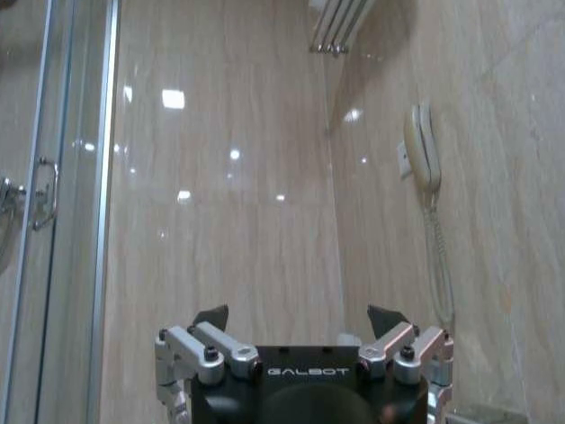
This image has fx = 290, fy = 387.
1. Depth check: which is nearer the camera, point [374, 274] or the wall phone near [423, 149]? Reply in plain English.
Closer: the wall phone near [423, 149]
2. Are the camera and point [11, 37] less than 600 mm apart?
no
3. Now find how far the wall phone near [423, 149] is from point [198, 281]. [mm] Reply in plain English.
Straight line: 994 mm.
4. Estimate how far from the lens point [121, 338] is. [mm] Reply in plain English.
The camera is 1197 mm from point [121, 338].
